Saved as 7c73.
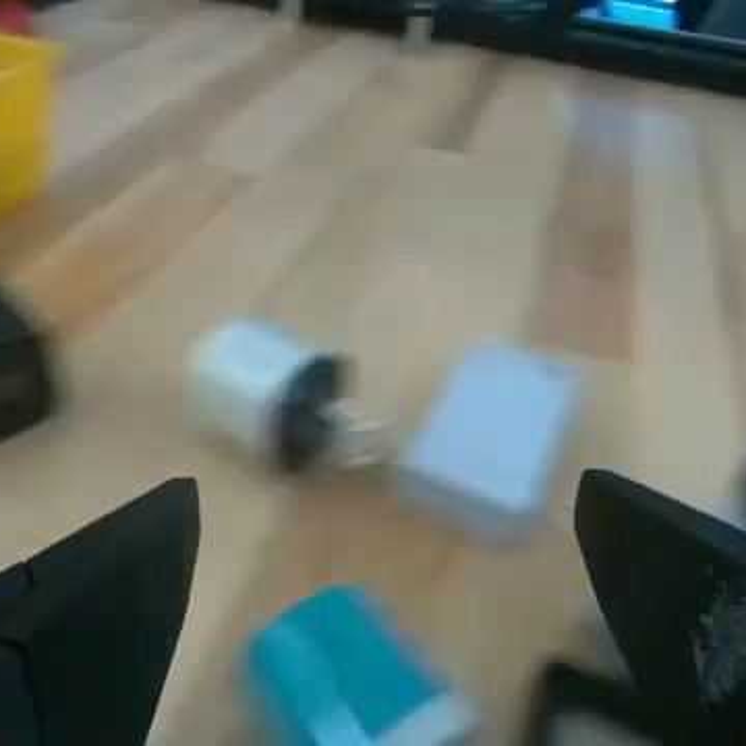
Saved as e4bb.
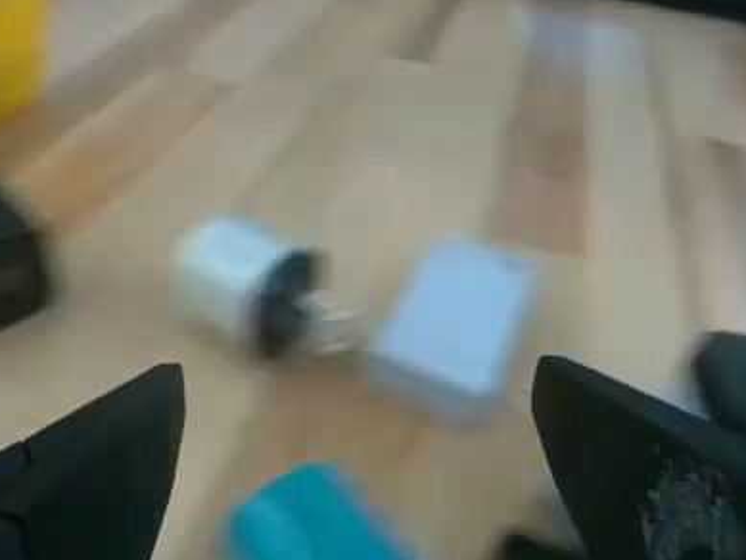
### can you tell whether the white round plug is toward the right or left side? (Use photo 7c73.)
left

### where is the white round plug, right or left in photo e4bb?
left

